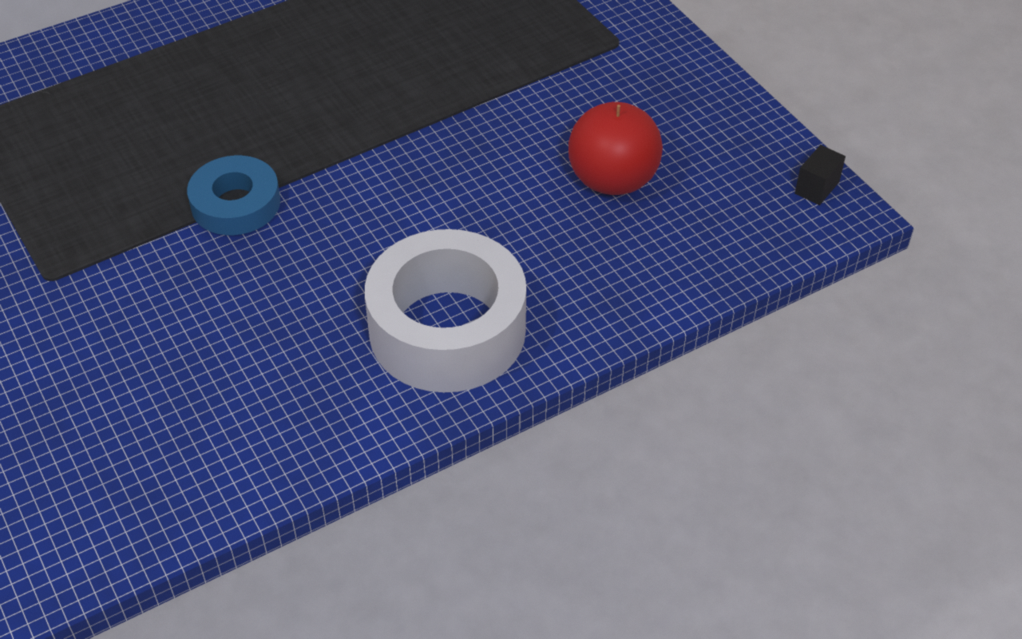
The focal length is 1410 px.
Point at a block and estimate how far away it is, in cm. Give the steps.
Location: (819, 174)
Edges: (808, 200), (831, 149)
Apparent size = √((831 − 808)² + (200 − 149)²) = 56 px
True size ≈ 4.4 cm
Depth = focal length × true size / apparent size = 1410 × 4.4 / 56 = 110.8 cm
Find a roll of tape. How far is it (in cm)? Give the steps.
Location: (238, 210)
Edges: (190, 204), (278, 186)
Apparent size = √((278 − 190)² + (204 − 186)²) = 90 px
True size ≈ 6.9 cm
Depth = focal length × true size / apparent size = 1410 × 6.9 / 90 = 108.1 cm
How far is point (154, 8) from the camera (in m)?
1.300
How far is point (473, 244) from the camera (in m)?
1.041
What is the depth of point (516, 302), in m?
1.004
